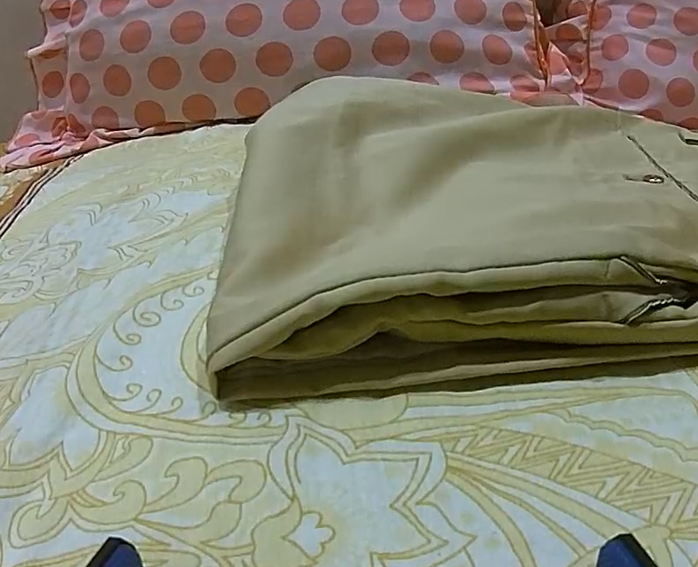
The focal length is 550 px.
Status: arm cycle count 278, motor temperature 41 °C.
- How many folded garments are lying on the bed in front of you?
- There is one folded garment on the bed.
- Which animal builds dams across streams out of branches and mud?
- A beaver
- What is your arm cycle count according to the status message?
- The arm cycle count is 278.
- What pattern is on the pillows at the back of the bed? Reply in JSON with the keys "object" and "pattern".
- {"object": "pillows", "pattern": "polka dots"}
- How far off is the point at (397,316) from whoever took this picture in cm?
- 14.7 cm
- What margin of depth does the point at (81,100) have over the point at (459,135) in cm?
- 15.3 cm
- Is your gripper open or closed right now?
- It's open.
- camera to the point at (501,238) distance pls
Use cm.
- 16.3 cm
